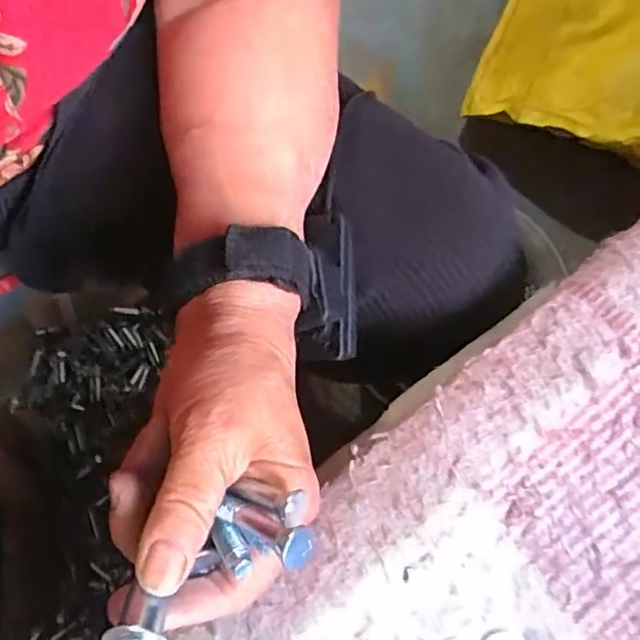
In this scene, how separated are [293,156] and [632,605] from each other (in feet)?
0.79

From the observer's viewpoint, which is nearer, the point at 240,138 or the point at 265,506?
the point at 265,506

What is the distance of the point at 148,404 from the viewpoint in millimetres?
655

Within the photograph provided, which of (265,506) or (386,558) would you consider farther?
(386,558)

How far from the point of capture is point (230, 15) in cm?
27.9

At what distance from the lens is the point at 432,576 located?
241 millimetres

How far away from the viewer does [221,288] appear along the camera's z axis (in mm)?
243

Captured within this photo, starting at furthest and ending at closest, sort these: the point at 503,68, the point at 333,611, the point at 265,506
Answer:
the point at 503,68
the point at 333,611
the point at 265,506

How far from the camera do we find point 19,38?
246 mm

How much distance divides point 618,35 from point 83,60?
80.5 centimetres

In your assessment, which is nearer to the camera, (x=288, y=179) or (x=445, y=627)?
(x=445, y=627)

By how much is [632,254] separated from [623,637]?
0.545ft

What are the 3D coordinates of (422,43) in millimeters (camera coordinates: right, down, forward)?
(160, -443, 995)

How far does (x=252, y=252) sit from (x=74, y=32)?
14.2cm

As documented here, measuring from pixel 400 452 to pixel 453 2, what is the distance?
0.92 m

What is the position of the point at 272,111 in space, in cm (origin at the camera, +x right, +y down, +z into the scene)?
(-2.3, -9.4, 27.4)

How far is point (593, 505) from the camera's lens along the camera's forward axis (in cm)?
26.2

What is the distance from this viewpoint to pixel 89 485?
631 mm

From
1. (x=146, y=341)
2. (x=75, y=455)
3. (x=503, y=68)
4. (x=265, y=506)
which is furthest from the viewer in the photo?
(x=503, y=68)

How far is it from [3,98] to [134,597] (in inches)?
8.71

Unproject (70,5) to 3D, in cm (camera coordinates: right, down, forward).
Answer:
(-11.1, -13.9, 25.9)

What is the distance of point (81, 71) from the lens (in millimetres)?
296

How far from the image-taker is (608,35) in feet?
2.84
